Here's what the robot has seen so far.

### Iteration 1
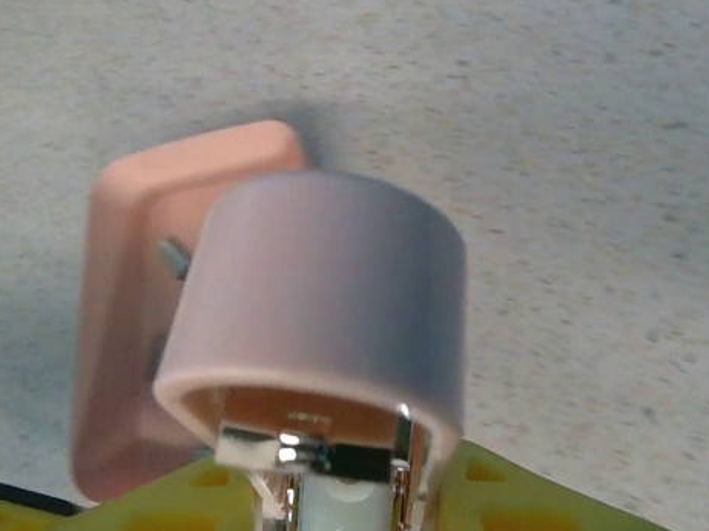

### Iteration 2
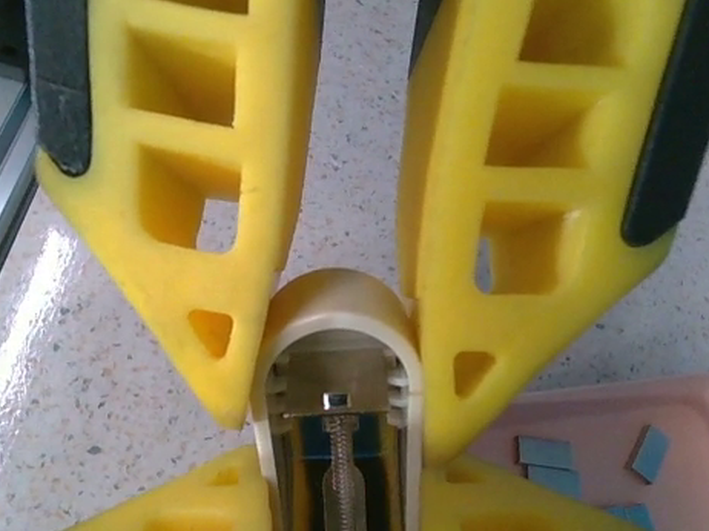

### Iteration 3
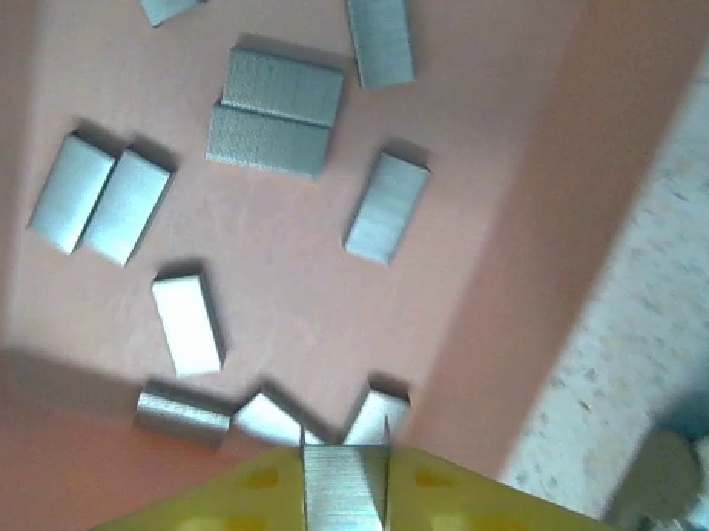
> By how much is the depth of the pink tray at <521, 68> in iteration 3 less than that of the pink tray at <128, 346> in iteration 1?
0.196 m
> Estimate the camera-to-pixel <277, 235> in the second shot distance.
0.063 m
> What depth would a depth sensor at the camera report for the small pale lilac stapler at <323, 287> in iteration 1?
0.059 m
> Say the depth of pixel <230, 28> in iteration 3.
0.132 m
